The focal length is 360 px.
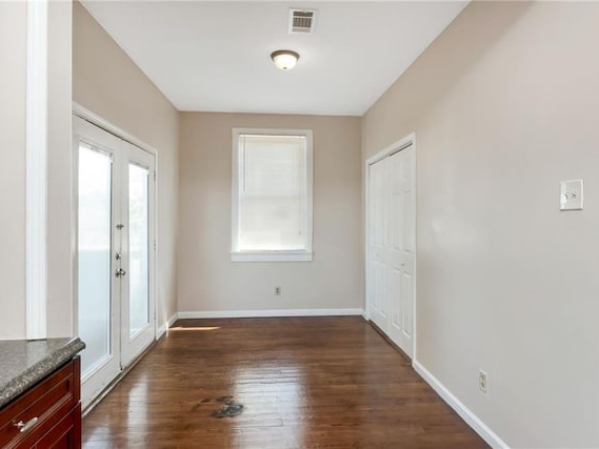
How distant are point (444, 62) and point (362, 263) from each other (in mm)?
2849

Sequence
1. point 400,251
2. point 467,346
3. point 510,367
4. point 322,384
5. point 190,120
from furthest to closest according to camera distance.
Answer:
point 190,120 > point 400,251 > point 322,384 > point 467,346 > point 510,367

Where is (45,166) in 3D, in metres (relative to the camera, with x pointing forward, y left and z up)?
(1.19, 0.83, 0.19)

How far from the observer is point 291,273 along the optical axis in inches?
191

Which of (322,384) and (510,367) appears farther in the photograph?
(322,384)

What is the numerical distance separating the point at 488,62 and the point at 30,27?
2.18 metres

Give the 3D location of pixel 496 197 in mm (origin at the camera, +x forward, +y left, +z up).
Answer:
(1999, -1108, 154)

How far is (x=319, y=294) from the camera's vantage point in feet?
16.0

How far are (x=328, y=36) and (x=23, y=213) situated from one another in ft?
7.69

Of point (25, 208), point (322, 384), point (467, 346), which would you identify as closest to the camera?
point (25, 208)

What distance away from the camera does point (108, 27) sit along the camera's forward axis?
261 cm

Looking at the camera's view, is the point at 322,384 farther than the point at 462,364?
Yes

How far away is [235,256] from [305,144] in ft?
5.78

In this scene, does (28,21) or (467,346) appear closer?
(28,21)

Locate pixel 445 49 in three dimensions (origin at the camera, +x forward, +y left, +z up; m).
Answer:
(2.56, -1.05, 1.25)

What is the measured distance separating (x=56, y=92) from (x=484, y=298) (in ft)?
7.53

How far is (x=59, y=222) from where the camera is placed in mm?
1291

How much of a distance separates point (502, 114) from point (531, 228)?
66 centimetres

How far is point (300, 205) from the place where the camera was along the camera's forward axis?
4.88m

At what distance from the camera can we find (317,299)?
4.88m

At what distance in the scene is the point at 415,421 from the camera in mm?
2308

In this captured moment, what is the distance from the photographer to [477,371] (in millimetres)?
2181

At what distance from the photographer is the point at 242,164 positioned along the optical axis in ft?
15.7
